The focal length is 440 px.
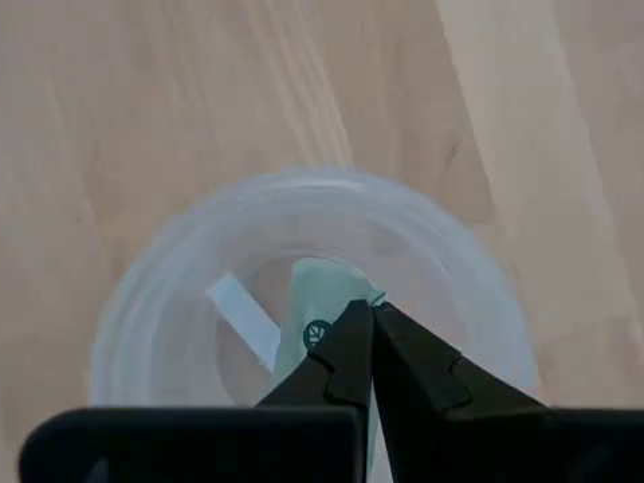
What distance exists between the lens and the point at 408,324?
0.091 m

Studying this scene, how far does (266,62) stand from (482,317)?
12.4 cm

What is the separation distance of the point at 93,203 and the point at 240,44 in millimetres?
76

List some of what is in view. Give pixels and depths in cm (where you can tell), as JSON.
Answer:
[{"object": "green-and-white sachet", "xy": [313, 311]}, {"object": "white strip", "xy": [240, 319], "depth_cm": 15.3}]

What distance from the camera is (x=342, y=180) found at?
15.8 cm

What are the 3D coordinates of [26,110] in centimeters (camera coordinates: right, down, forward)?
(-10.1, -4.5, 14.8)

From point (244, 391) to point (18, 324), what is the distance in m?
0.079

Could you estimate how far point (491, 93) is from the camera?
6.55 inches

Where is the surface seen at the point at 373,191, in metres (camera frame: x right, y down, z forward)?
(0.019, -0.018, 0.159)

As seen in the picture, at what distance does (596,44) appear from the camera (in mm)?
172

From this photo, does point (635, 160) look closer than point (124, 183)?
No

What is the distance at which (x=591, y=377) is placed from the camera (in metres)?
0.167

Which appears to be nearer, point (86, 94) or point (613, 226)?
point (86, 94)

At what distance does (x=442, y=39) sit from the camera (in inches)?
6.49

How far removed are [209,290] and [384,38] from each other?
11.3 centimetres

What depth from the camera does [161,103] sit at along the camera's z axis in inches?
6.02

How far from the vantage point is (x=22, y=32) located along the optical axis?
14.8 centimetres
